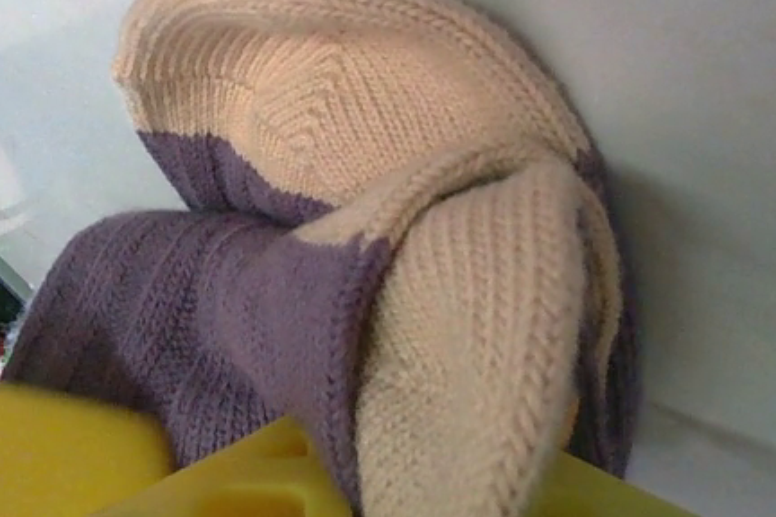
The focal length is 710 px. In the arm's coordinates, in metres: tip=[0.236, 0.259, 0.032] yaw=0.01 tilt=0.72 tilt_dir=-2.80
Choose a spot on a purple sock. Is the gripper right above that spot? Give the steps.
Purple sock: at (232, 304)
Where the gripper would land: (495, 343)
Error right in the image ≈ -0.025 m
Error up in the image ≈ 0.015 m
Image right, in the arm's axes = (cos(yaw), sin(yaw)) = (cos(0.01), sin(0.01)) = (1.000, 0.010)
Image up, in the arm's axes = (-sin(yaw), cos(yaw)) = (-0.010, 1.000)
Move = error right * image right + error up * image up = -0.025 * (1.000, 0.010) + 0.015 * (-0.010, 1.000) = (-0.025, 0.015) m
New position = tip + move = (0.236, 0.259) + (-0.025, 0.015) = (0.211, 0.274) m
Length of the move = sqrt((-0.025)^2 + 0.015^2) = 0.029 m
Lined up (within 0.02 m)? 0.029 >= 0.02, so no
